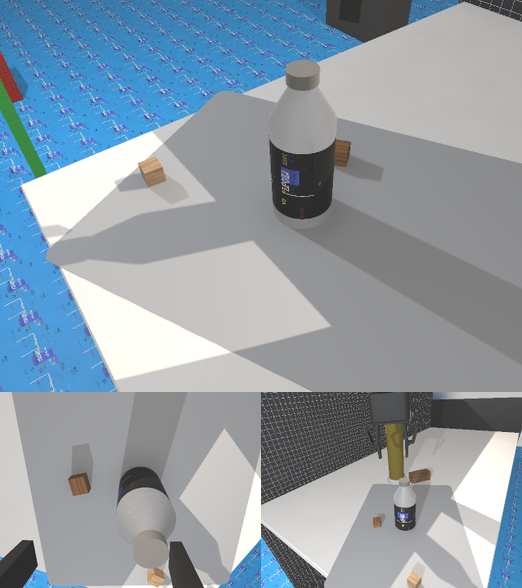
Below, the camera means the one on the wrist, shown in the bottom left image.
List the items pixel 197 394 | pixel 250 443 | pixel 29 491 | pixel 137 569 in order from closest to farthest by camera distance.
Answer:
pixel 197 394, pixel 250 443, pixel 29 491, pixel 137 569

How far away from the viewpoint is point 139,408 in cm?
28.1

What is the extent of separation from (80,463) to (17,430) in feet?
0.329

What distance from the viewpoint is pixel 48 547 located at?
36.5 centimetres

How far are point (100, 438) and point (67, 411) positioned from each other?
59mm

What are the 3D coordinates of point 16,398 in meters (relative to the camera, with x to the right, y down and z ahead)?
(-0.157, -0.126, 0.275)

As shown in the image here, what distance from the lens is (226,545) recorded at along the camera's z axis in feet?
1.210

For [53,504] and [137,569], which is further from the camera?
[137,569]

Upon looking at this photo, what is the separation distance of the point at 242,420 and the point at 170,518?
7.90 inches

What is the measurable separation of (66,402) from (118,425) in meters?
0.077

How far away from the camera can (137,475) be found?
0.257 metres

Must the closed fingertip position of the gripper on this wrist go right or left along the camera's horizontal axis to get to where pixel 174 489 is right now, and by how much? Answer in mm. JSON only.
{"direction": "right", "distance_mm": 87}

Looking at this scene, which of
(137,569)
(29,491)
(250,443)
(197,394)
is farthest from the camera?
(137,569)

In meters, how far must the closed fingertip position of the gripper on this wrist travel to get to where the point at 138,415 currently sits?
0.231

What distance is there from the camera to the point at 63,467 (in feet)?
1.021

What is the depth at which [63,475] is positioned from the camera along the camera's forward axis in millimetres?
316

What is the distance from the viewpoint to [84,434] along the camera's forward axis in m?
0.293

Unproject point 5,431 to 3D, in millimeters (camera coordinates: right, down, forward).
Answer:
(-181, -84, 291)

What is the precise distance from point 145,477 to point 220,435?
140mm

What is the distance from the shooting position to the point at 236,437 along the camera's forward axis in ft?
0.977

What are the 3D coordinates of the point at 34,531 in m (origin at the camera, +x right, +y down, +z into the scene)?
(-0.169, 0.072, 0.352)

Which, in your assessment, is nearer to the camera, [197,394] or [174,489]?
[197,394]

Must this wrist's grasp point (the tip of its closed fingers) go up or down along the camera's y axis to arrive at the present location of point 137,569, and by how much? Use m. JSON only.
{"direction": "down", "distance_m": 0.120}

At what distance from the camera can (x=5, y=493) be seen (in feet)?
1.068

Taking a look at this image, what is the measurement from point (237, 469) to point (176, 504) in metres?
0.109

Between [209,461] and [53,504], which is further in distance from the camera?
[53,504]

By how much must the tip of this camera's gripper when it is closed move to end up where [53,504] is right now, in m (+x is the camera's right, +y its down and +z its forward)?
(-0.114, -0.009, 0.231)
